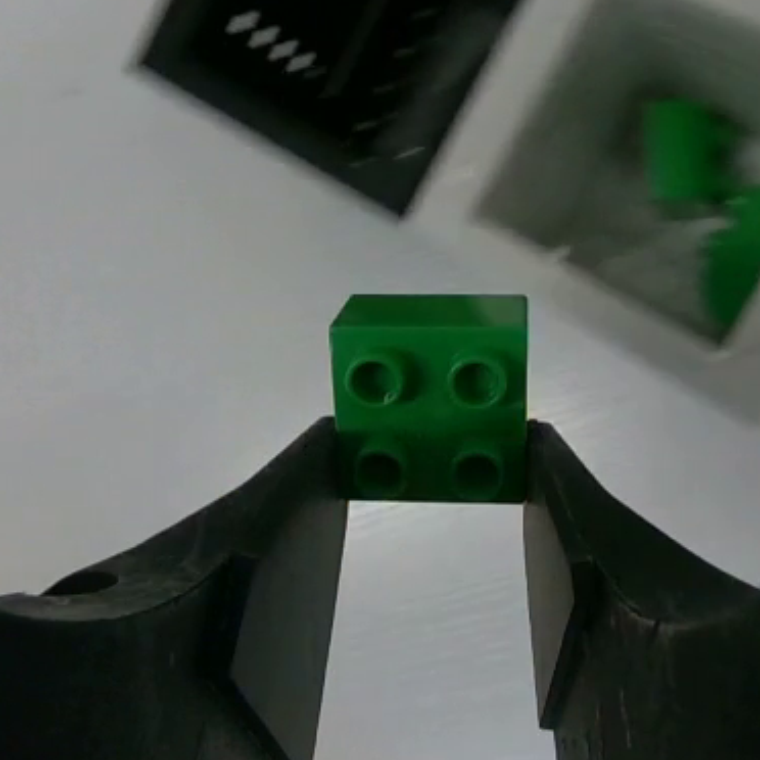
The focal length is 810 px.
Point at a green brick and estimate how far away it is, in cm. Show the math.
Position in the image: (432, 368)
Edge pixels: (336, 399), (526, 399)
Size in pixels = 526 - 336 = 190 px
Real size ≈ 3.2 cm
Depth = focal length * real size / size in pixels = 810 * 3.2 / 190 = 13.6 cm
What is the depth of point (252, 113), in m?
0.238
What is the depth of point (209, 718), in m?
0.070
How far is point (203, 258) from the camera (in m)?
0.393
